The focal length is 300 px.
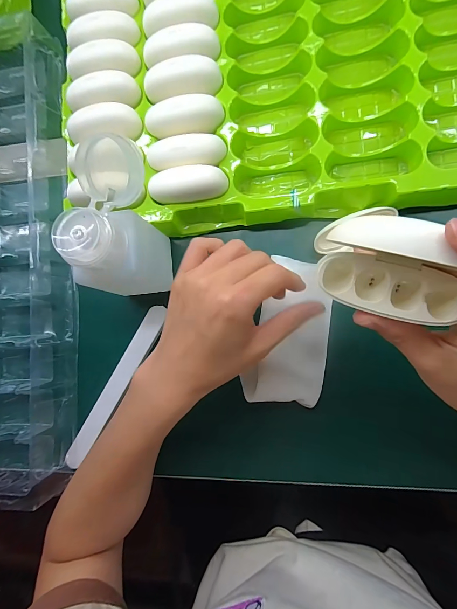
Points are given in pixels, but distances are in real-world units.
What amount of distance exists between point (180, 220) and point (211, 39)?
0.515ft

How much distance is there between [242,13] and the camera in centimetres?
27.8

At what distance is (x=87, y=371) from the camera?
0.985 feet

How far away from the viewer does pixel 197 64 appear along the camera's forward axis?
25.7 cm

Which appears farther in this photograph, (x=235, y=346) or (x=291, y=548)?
(x=291, y=548)

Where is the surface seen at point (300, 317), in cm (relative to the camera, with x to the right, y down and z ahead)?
(4.8, 0.9, 20.0)

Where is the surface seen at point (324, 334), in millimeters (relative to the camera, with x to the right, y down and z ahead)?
(82, 26, 258)

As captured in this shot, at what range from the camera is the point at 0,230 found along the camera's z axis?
31.7 centimetres

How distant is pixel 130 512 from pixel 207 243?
232 millimetres

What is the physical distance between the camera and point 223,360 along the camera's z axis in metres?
0.19

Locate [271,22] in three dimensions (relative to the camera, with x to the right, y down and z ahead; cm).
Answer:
(4.1, -27.1, 29.1)

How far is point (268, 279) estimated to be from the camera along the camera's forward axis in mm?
185

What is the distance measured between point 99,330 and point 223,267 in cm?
18.2

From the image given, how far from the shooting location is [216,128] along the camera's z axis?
26.4cm

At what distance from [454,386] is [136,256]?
20.9cm

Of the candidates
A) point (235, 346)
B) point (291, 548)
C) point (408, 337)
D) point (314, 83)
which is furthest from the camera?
point (291, 548)

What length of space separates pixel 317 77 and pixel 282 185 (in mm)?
87

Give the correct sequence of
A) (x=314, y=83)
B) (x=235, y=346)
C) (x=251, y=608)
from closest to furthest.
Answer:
(x=235, y=346) < (x=251, y=608) < (x=314, y=83)

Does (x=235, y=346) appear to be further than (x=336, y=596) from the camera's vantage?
No

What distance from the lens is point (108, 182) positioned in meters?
0.20

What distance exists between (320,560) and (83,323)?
0.30 metres

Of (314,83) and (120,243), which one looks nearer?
(120,243)

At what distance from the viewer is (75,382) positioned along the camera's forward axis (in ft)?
0.94
